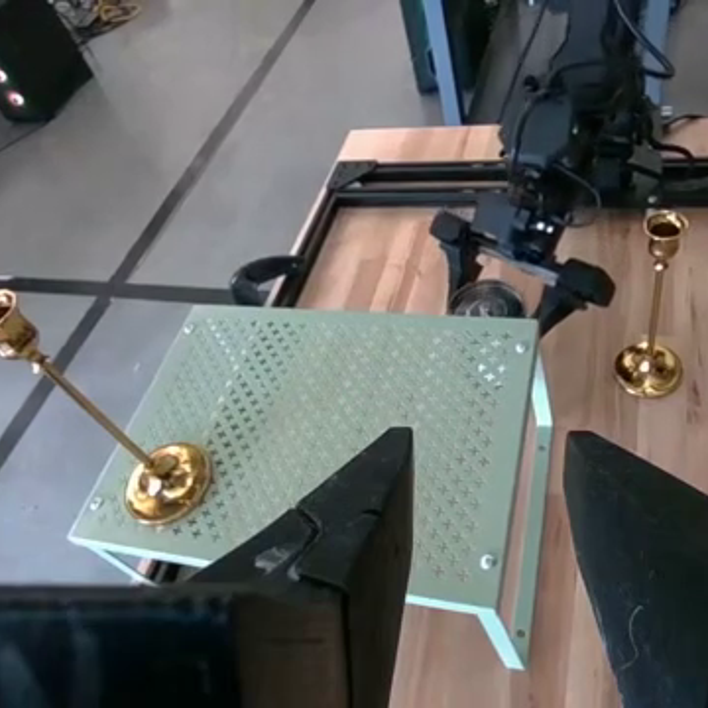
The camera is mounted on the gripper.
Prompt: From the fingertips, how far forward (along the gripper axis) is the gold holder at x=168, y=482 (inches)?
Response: 12.0 inches

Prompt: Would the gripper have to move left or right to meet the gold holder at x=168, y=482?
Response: left

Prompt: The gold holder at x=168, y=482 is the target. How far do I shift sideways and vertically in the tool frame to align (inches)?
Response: left by 8.0 inches, then down by 7.3 inches

